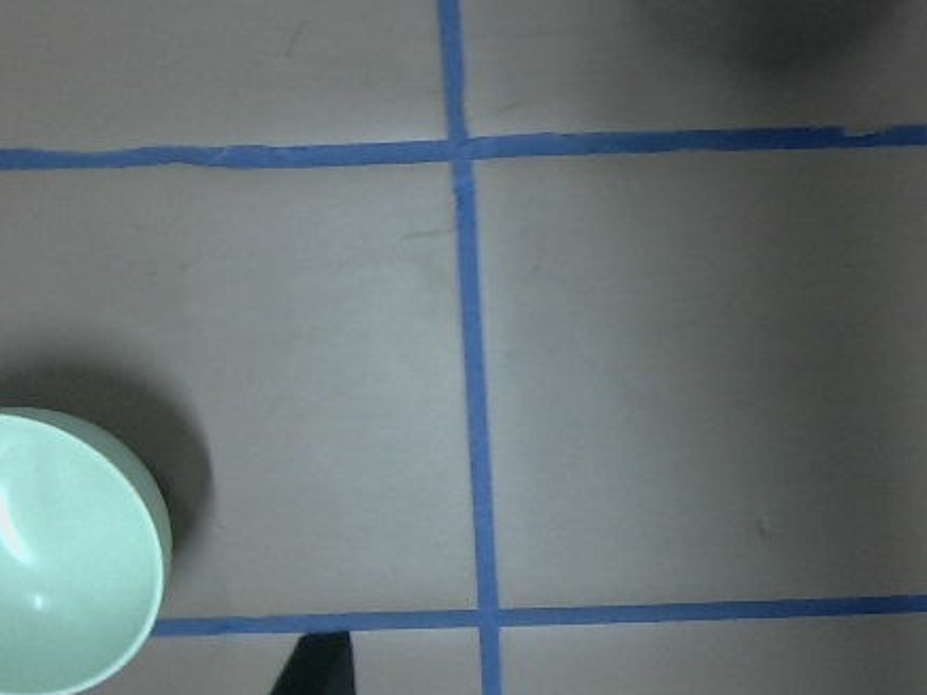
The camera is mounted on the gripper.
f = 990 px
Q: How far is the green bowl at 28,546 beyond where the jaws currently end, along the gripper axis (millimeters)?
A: 303
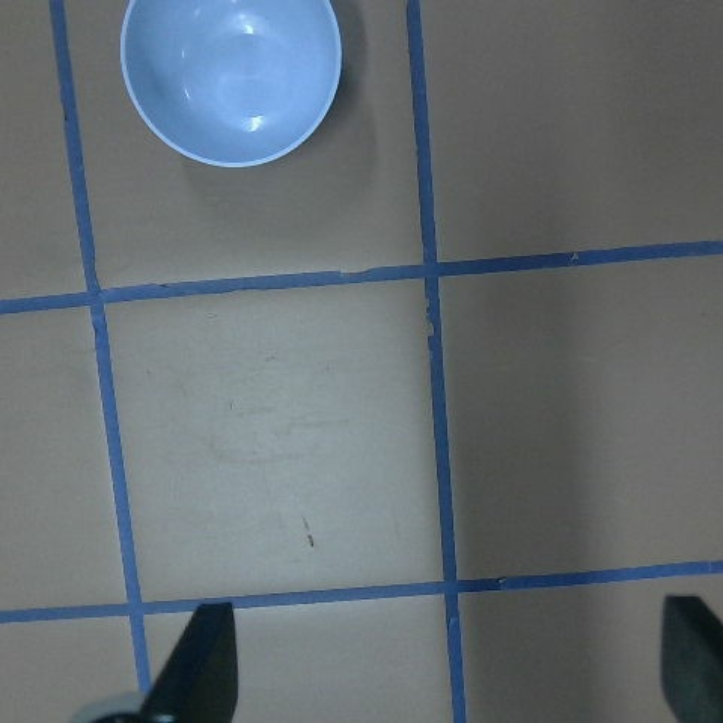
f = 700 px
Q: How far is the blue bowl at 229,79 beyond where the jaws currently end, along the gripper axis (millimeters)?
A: 337
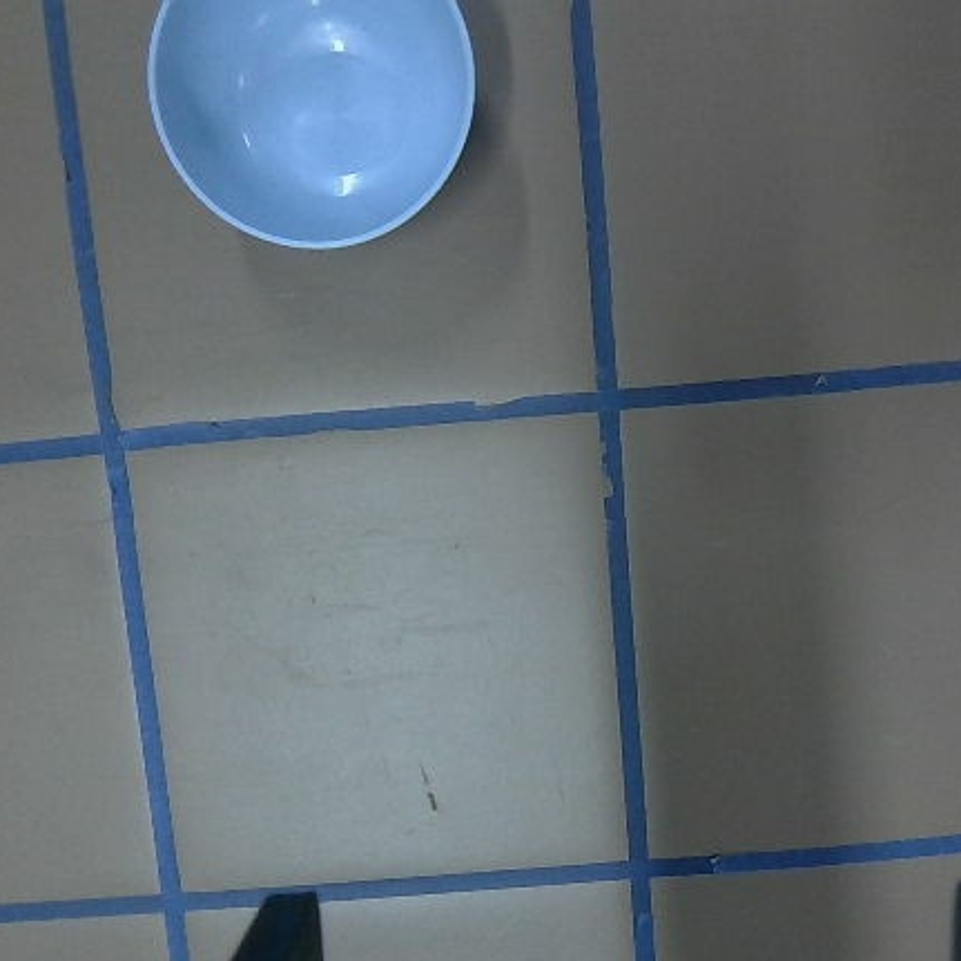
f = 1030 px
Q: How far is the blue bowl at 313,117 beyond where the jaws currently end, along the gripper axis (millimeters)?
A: 338
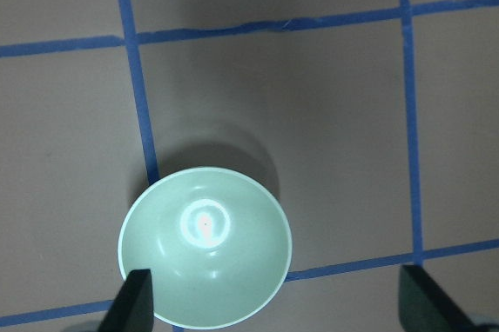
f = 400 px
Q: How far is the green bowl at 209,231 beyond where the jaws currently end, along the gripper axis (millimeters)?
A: 192
